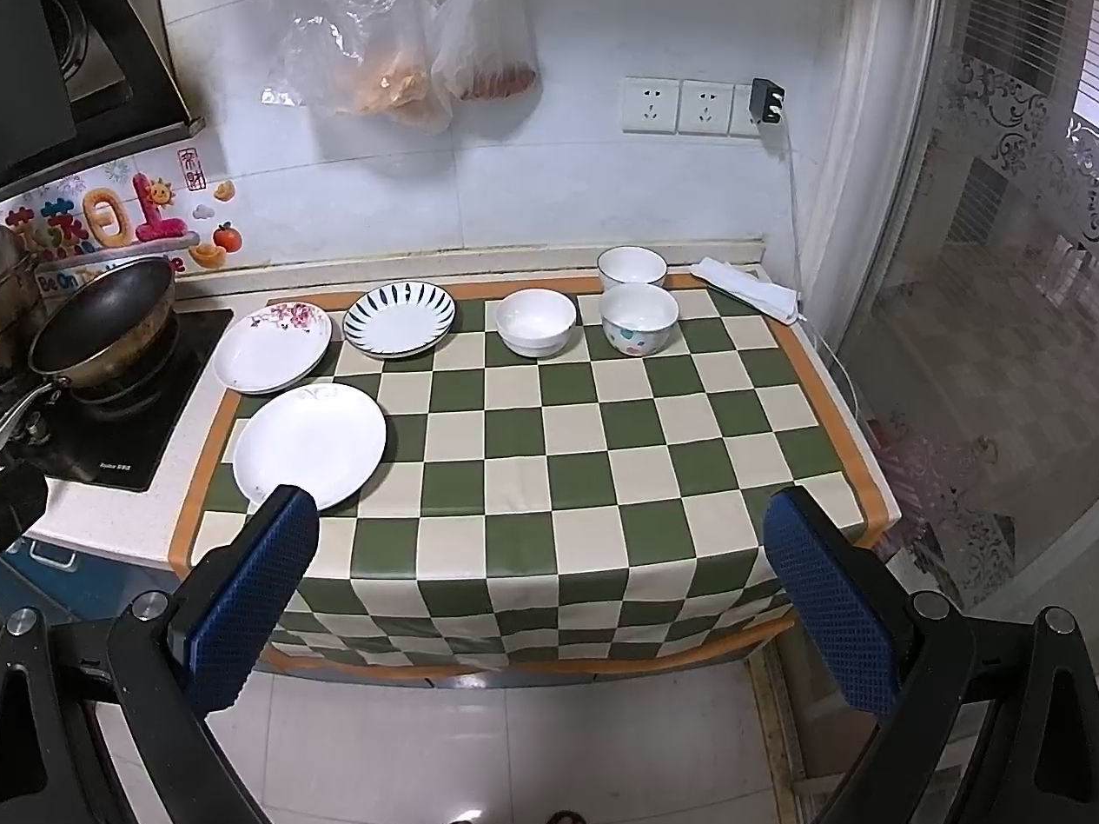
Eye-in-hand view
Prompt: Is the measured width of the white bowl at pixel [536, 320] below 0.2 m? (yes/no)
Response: yes

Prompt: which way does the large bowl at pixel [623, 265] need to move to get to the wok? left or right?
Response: left

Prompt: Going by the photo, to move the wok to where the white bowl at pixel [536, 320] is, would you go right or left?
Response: right

